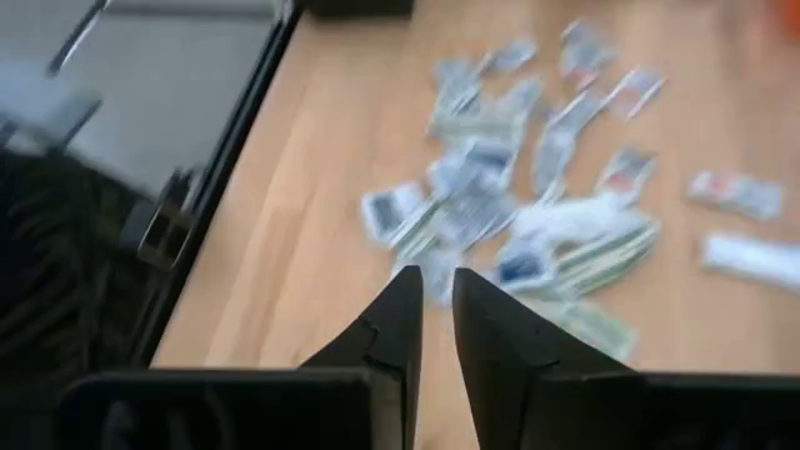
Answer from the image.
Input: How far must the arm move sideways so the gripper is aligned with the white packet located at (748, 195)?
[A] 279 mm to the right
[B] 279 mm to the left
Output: A
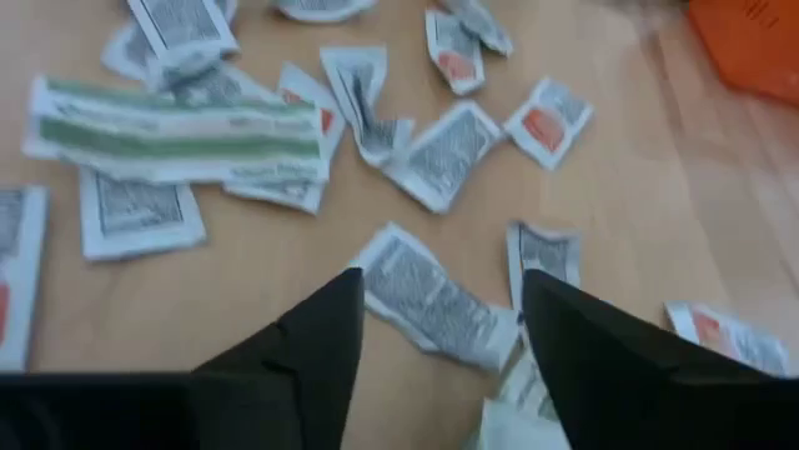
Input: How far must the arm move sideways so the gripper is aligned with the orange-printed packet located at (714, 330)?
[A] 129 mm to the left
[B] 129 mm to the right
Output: B
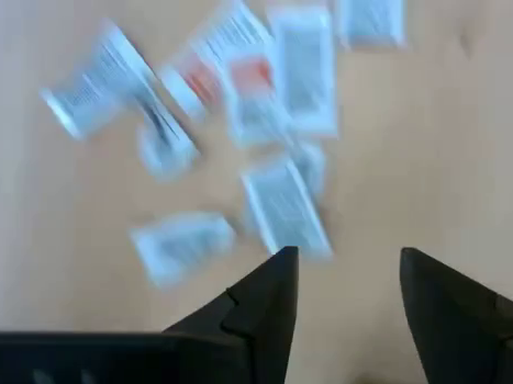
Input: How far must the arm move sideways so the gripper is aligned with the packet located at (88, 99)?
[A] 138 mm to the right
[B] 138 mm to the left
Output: B
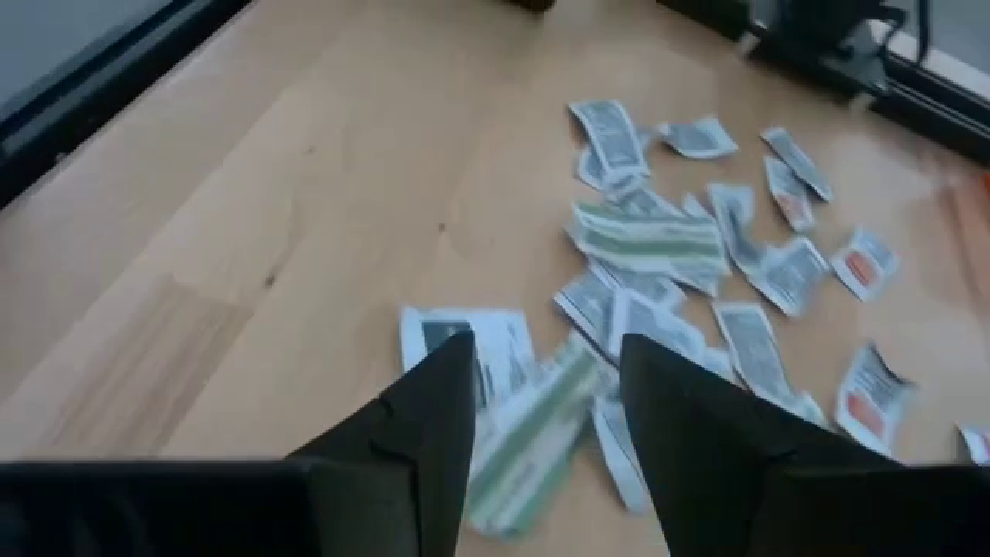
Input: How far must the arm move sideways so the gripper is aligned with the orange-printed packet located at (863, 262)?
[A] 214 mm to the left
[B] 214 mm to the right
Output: B
